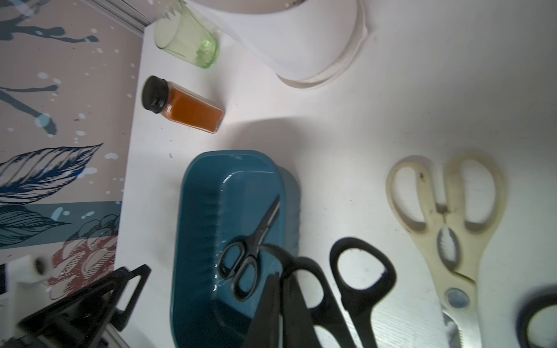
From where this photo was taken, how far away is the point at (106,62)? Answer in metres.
0.473m

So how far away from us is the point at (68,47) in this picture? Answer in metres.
0.420m

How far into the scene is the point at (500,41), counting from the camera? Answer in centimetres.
16.7cm

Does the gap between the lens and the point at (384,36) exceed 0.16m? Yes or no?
Yes

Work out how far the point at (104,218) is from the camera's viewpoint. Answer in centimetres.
50.7cm

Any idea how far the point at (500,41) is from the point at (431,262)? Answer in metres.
0.189m

